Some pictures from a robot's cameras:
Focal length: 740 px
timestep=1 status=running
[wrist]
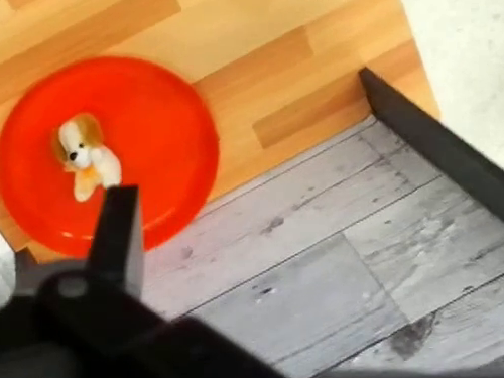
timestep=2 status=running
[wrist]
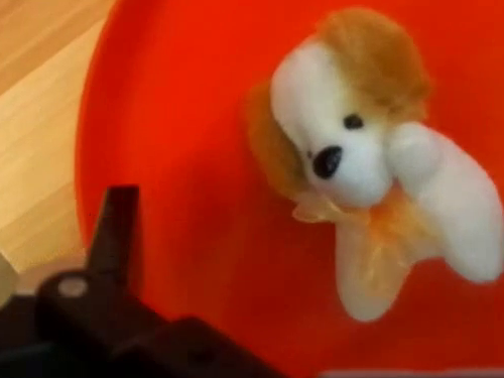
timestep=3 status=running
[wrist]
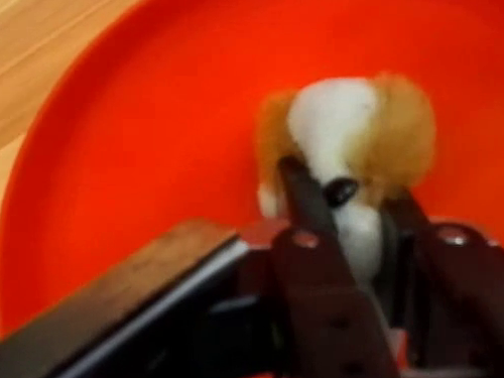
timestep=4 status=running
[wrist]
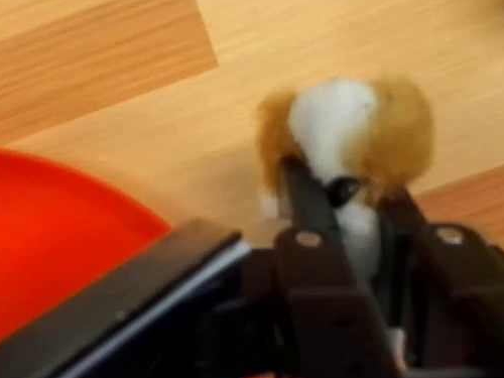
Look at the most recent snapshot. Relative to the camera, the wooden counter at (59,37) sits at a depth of two hundred twenty-five millimetres.
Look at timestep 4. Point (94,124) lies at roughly two hundred thirty millimetres from the camera.
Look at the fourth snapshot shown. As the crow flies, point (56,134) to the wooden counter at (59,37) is thirty millimetres.
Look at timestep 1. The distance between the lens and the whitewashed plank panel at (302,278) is five hundred twenty-five millimetres.
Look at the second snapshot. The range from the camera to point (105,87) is one hundred eighty-one millimetres.
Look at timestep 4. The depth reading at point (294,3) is two hundred twenty-three millimetres.
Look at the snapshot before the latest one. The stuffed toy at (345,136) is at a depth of one hundred sixty-eight millimetres.
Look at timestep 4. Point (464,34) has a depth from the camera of two hundred twenty-five millimetres.
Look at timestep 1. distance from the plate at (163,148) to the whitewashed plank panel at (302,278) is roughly one hundred sixty-five millimetres
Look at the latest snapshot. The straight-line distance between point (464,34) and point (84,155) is one hundred twenty-three millimetres.
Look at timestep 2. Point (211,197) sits one hundred ninety-eight millimetres from the camera.
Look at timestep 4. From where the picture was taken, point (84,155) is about two hundred thirty-two millimetres away.
